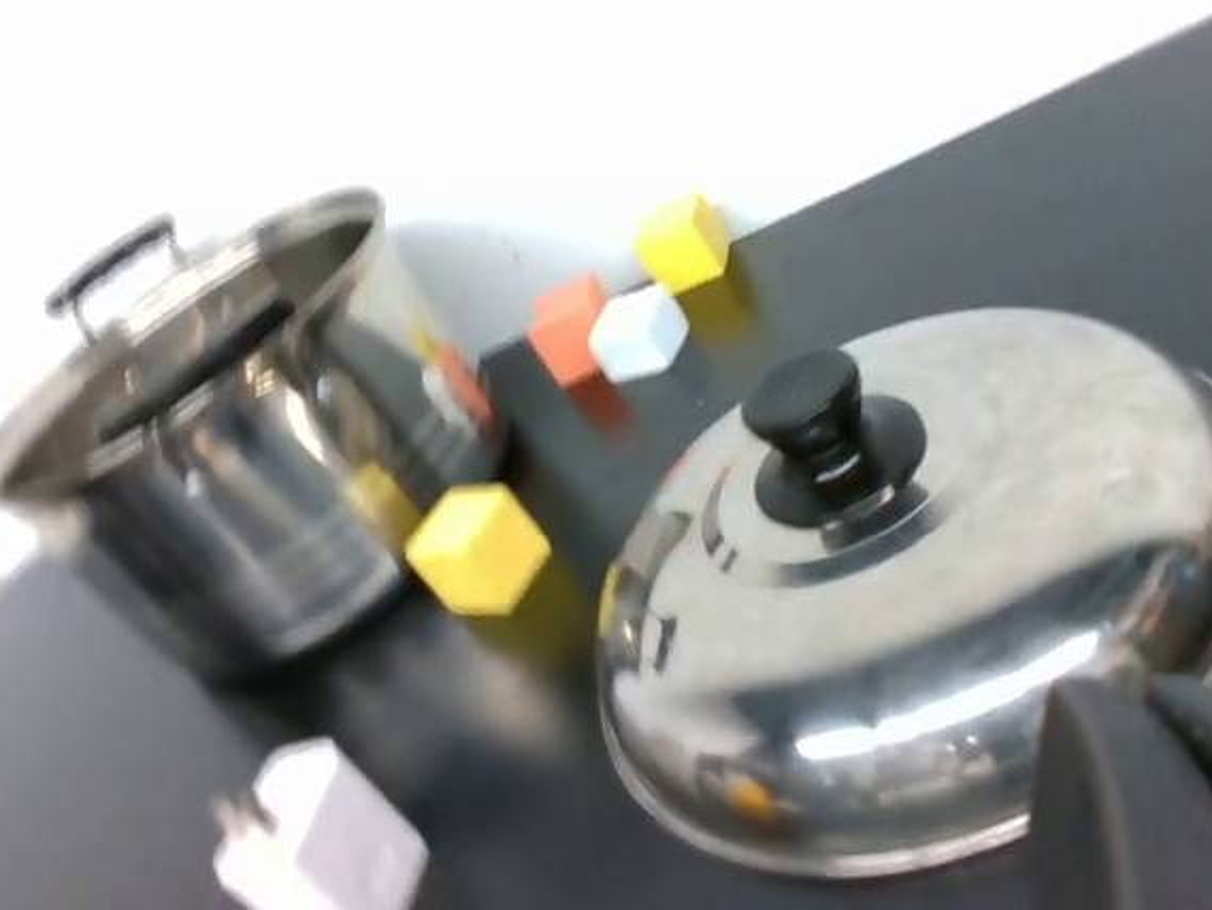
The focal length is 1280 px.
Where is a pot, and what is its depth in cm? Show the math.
Pixel: (246, 440)
Edges: (102, 596), (389, 241)
Size in pixels = √((389 - 102)² + (596 - 241)²) = 457 px
Real size ≈ 18.8 cm
Depth = focal length × real size / size in pixels = 1280 × 18.8 / 457 = 52.7 cm
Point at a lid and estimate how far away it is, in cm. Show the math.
Pixel: (959, 510)
Edges: (640, 800), (1191, 375)
Size in pixels = √((1191 - 640)² + (800 - 375)²) = 696 px
Real size ≈ 19.5 cm
Depth = focal length × real size / size in pixels = 1280 × 19.5 / 696 = 35.9 cm
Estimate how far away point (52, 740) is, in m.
0.58
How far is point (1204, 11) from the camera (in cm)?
56.1
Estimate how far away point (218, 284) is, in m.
0.66
